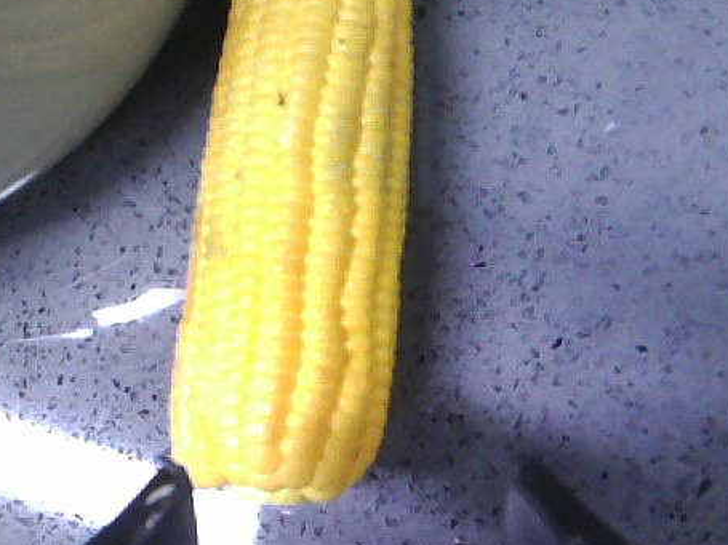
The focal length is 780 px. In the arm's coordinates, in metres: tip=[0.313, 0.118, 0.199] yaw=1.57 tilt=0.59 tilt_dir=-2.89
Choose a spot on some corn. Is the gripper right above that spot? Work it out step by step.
Corn: pixel (288, 325)
Spot straight below the gripper: (401, 496)
Error right in the picture ~ -0.017 m
Error up in the picture ~ 0.035 m
Picture right, in the arm's axes = (cos(yaw), sin(yaw)) = (cos(1.57), sin(1.57)) = (0.001, 1.000)
Picture up, in the arm's axes = (-sin(yaw), cos(yaw)) = (-1.000, 0.001)
Move = error right * picture right + error up * picture up = -0.017 * (0.001, 1.000) + 0.035 * (-1.000, 0.001) = (-0.035, -0.017) m
Goal = tip + move = (0.313, 0.118) + (-0.035, -0.017) = (0.278, 0.101) m
Distance to move = sqrt((-0.035)**2 + (-0.017)**2) = 0.039 m
Lined up (within 0.02 m)? 0.039 >= 0.02, so no
